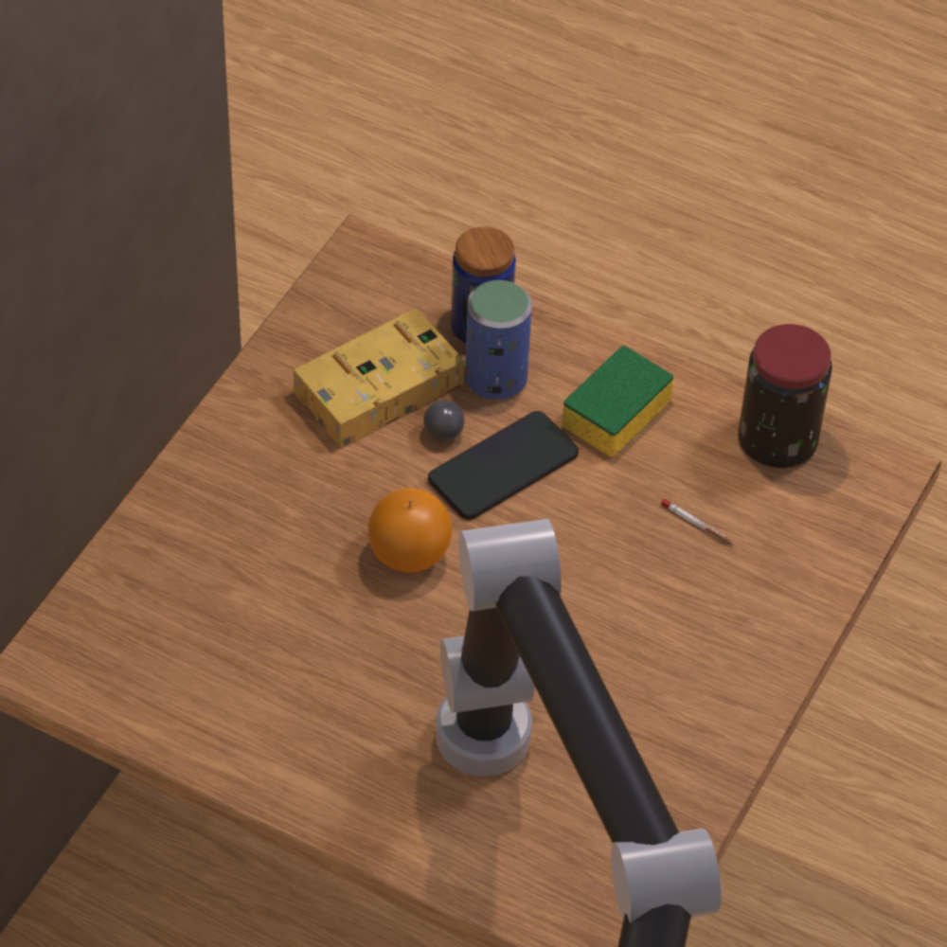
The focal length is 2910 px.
depth at the box located at (378, 377) (m): 3.02
which nearer the sponge located at (617, 401) vs the point at (493, 642): point at (493, 642)
depth at the jar located at (785, 396) (m): 2.91
sensor-to-point at (448, 434) distance (m): 2.99
more remote of the point at (330, 432) and the point at (16, 862): point at (16, 862)
line length the phone located at (503, 465) to the box located at (378, 377) (m): 0.16
